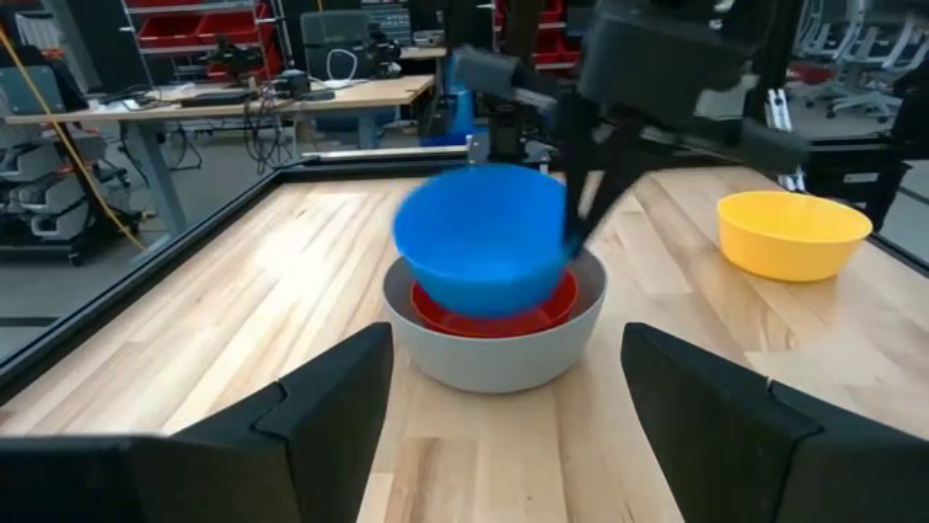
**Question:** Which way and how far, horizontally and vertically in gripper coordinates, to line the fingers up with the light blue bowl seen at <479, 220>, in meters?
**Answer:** left: 0.002 m; down: 0.036 m

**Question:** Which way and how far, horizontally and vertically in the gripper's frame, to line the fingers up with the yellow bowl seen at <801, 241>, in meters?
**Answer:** right: 0.268 m; down: 0.059 m

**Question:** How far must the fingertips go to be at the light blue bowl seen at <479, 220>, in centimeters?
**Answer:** around 26.2 cm

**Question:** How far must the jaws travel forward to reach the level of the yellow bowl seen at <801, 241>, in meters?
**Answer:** around 0.278 m

